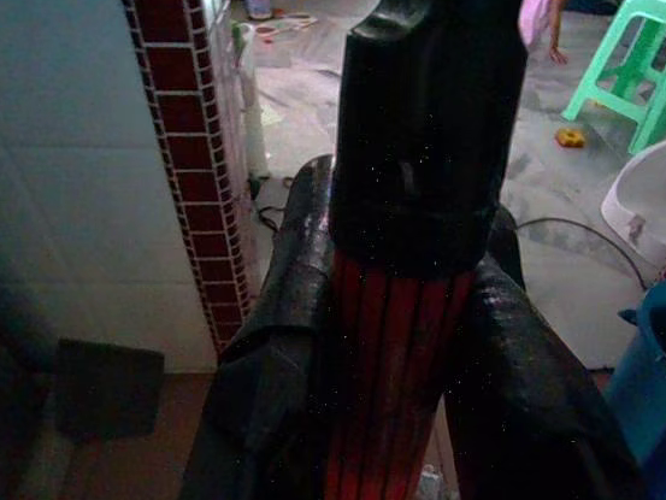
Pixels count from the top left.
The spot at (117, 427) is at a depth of 84.7 cm.
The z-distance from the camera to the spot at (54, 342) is 86.1 cm.
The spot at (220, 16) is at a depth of 56.0 cm.
